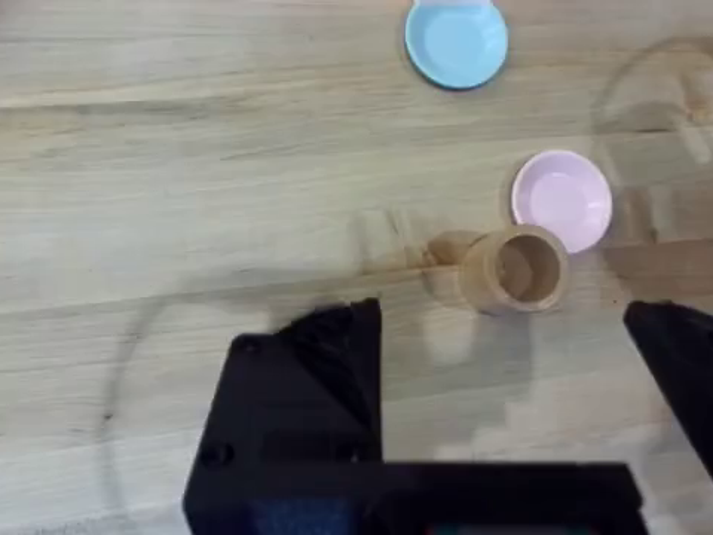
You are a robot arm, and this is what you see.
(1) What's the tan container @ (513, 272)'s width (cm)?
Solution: Maybe 7.2 cm.
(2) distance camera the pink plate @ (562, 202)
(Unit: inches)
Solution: Estimated at 16.2 in.
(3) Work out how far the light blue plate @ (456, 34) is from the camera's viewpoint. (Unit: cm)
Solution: The depth is 41.3 cm.
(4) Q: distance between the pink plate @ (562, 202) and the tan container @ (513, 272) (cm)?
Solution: Close to 7.6 cm.
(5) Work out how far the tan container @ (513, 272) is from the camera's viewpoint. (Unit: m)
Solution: Maybe 0.381 m.
